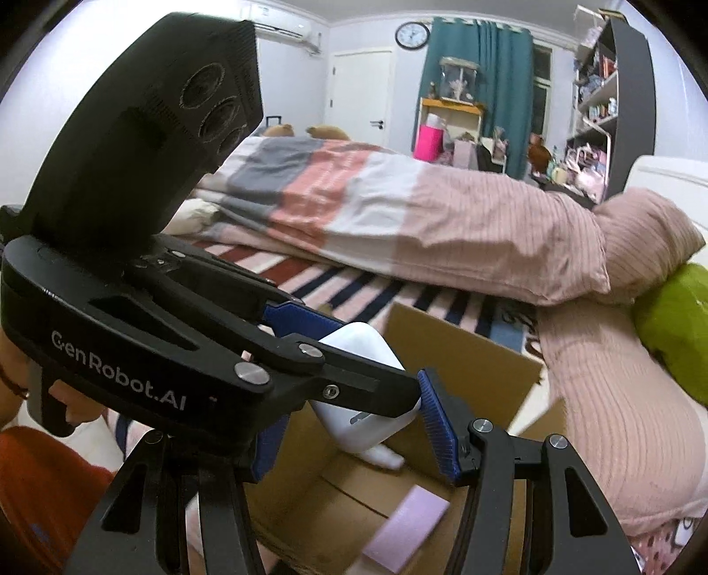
(1) When you look at this picture and think about how far things are from the camera, which would you say is nearer, the spot at (449, 131) or the spot at (432, 425)?
Solution: The spot at (432, 425)
(2) Estimate the camera's range to the spot at (271, 143). Use metres.
Solution: 0.706 metres
(3) Which is the more distant of the spot at (354, 504) and the spot at (387, 385)?
Solution: The spot at (354, 504)
(4) Is the spot at (233, 323) more distant from the camera than 0.1 metres? Return a boolean.
Solution: False
(5) From where this photo was taken, how far away is the spot at (306, 362) in metres?
Solution: 0.065 metres
(6) Distance, the spot at (354, 504) to the spot at (306, 362) in metres?
Solution: 0.234 metres
(7) How far does the spot at (271, 143) sit from the spot at (387, 385) in metres?
Solution: 0.844 metres
(8) How far is the spot at (432, 425) located from the spot at (449, 131) in metres?
Solution: 2.932 metres
